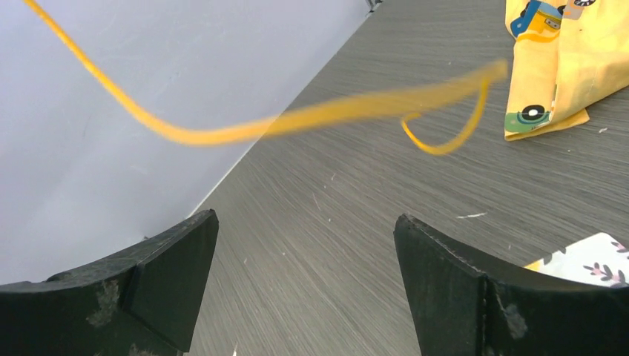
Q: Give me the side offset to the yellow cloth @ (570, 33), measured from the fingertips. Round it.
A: right 26 centimeters
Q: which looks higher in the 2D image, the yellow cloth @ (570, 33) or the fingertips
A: the yellow cloth @ (570, 33)
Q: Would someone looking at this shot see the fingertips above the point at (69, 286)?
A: yes
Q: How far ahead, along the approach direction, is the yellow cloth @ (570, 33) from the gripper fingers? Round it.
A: 23 centimeters
